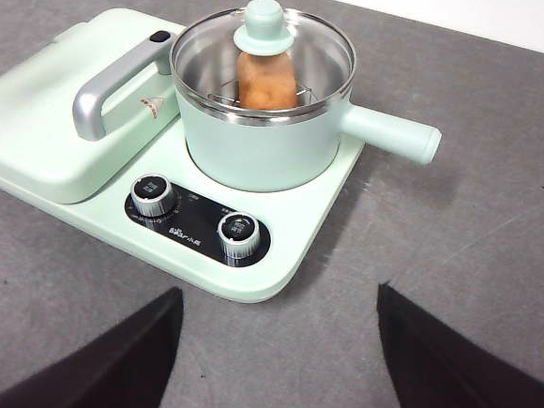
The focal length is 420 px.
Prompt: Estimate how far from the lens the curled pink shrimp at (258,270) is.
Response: not in view

Prompt: depth from camera for the lid at (264,33)
Response: about 330 mm

Prompt: Tell me if the point at (488,299) is nearer to the camera than 650 mm.
Response: yes

